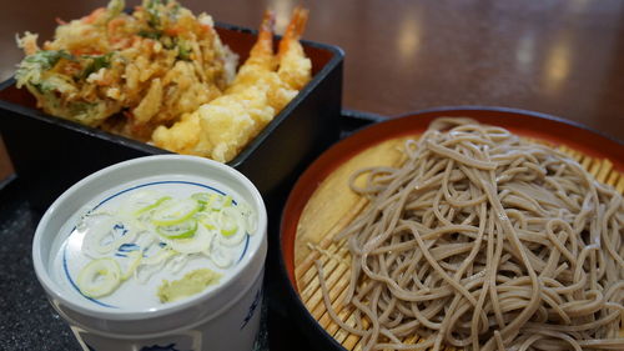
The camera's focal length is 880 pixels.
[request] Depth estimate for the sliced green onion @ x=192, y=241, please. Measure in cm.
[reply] Along the camera's viewing axis, the sliced green onion @ x=192, y=241 is 34.5 cm out.
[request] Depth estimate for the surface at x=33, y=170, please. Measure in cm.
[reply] Along the camera's viewing axis, the surface at x=33, y=170 is 48.7 cm out.
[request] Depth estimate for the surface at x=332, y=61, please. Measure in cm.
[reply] Along the camera's viewing axis, the surface at x=332, y=61 is 50.1 cm out.
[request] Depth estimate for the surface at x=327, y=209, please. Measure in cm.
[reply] Along the camera's viewing axis, the surface at x=327, y=209 is 48.0 cm out.
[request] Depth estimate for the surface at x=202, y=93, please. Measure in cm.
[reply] Along the camera's viewing axis, the surface at x=202, y=93 is 47.8 cm out.
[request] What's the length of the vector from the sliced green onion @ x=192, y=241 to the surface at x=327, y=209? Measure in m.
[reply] The straight-line distance between the sliced green onion @ x=192, y=241 and the surface at x=327, y=209 is 0.146 m.
